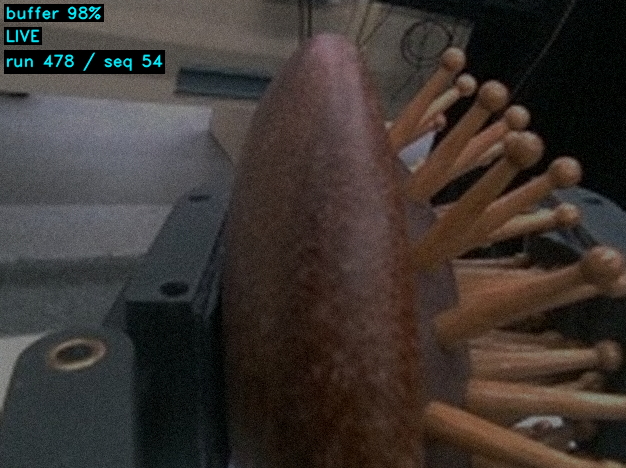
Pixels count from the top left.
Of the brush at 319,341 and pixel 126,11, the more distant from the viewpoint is pixel 126,11.
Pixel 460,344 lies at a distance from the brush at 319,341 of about 31 millimetres.
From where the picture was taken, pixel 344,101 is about 81 millimetres away.
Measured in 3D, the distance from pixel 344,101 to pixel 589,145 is 1433 millimetres.
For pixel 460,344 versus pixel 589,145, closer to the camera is pixel 460,344.
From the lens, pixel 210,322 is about 84 millimetres away.
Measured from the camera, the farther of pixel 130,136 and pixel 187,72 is pixel 130,136.
